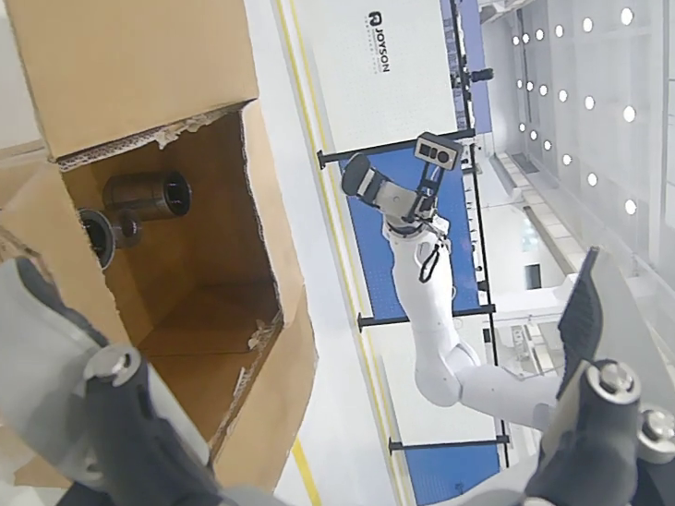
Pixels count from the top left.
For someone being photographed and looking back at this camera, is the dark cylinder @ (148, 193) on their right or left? right
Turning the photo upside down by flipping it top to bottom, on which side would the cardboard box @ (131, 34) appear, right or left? left
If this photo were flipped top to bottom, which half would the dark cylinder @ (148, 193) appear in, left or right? left
